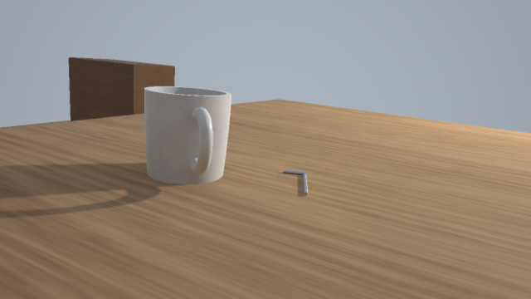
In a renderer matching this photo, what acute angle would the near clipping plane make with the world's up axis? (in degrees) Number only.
13
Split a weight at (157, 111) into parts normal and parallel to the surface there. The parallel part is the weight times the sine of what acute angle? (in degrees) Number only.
89
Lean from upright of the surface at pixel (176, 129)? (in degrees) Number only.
2
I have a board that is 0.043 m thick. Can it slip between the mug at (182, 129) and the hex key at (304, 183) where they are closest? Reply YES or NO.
YES
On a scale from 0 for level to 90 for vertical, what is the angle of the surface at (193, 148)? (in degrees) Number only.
87
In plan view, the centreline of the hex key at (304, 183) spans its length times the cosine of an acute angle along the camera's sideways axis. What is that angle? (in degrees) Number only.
86
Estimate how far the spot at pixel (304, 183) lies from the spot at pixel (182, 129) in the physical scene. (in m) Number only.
0.119
